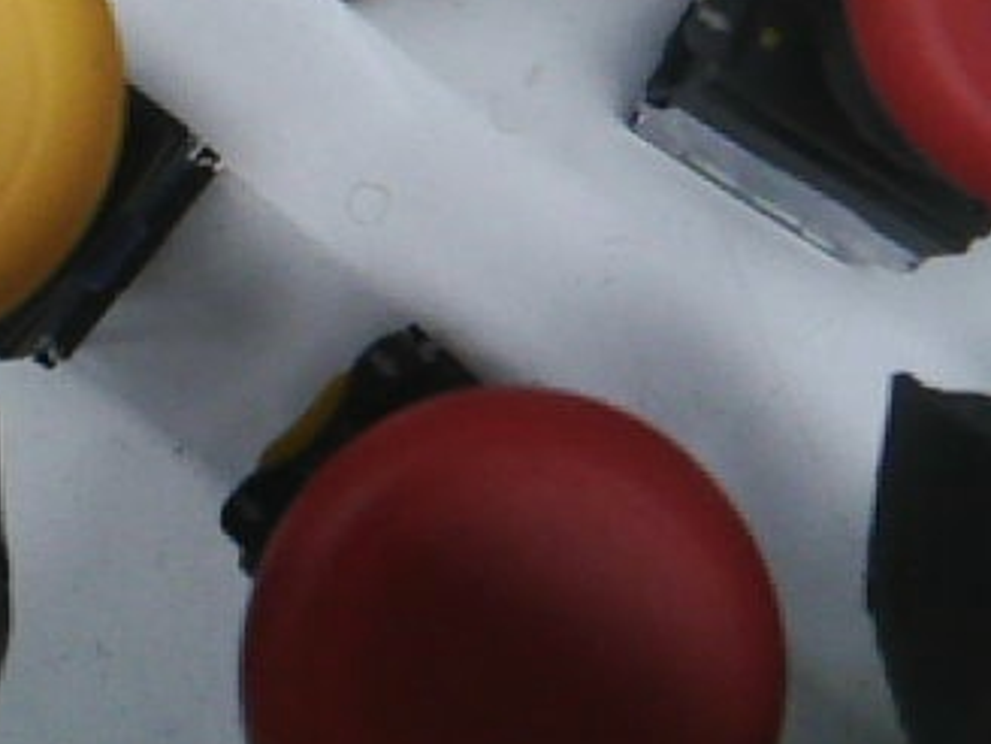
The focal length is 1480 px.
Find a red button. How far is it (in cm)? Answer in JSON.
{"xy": [512, 657], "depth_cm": 10.2}
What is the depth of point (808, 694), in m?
0.18
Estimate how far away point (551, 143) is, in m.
0.18
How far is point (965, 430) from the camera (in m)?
0.10
